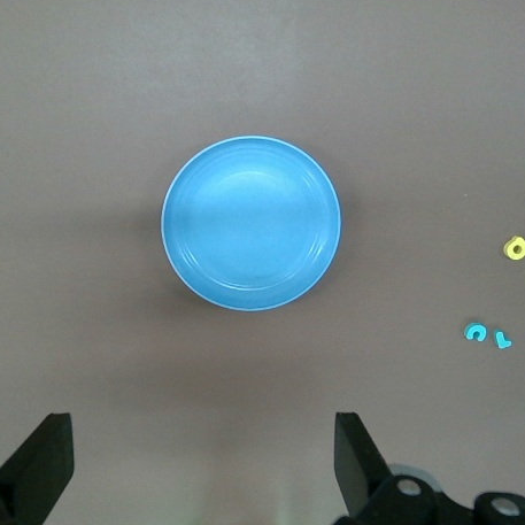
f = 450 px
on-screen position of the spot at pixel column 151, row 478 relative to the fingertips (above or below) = below
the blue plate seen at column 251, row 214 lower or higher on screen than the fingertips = higher
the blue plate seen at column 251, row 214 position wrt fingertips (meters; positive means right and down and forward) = +0.030, -0.077, +0.353
